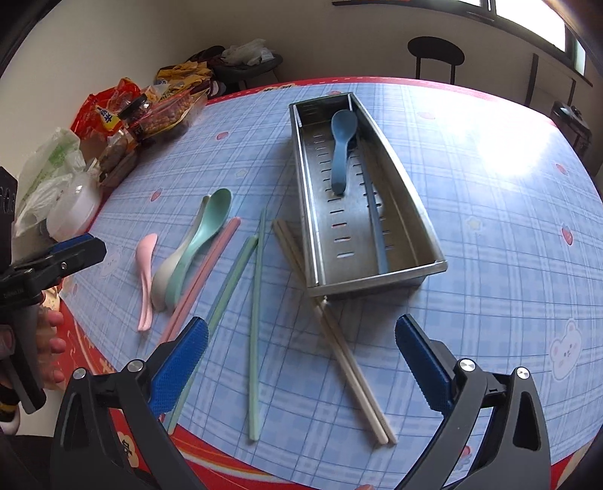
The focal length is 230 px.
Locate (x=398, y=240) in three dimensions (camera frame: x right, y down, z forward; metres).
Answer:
(0.088, -0.009, 0.195)

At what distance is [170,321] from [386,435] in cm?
22.2

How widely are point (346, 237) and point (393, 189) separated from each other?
7.0 cm

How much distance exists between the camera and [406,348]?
0.093 metres

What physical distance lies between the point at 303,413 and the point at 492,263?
206 millimetres

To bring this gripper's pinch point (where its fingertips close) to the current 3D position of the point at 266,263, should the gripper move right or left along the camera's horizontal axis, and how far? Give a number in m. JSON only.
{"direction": "left", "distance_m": 0.033}

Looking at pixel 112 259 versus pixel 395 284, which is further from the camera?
pixel 112 259

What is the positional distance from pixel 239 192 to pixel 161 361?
23.9 cm

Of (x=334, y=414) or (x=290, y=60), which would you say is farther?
(x=290, y=60)

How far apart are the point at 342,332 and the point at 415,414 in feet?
0.295

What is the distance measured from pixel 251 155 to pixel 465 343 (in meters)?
0.341

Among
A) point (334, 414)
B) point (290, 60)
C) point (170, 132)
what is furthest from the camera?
point (290, 60)

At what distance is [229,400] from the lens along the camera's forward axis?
160 mm

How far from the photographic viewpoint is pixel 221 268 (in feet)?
0.747

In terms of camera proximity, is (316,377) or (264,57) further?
(264,57)

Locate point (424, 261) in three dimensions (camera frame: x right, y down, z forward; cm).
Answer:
(9.7, 0.8, 16.2)

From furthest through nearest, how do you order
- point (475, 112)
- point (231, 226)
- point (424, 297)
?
1. point (475, 112)
2. point (231, 226)
3. point (424, 297)

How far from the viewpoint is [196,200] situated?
294mm

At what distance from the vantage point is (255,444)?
136 millimetres

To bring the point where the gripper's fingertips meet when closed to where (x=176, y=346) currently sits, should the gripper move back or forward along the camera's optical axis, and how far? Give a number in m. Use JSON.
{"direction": "back", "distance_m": 0.049}

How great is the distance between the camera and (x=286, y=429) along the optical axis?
0.140 metres

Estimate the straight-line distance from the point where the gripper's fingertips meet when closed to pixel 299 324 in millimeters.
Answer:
57

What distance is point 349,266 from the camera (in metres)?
0.194

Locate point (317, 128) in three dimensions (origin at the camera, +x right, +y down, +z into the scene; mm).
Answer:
(26, -180, 308)

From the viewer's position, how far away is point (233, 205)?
0.269 metres

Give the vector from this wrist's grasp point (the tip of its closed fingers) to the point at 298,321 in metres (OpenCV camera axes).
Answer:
(-0.003, 0.020, 0.054)

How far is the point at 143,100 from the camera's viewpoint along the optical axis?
393 mm
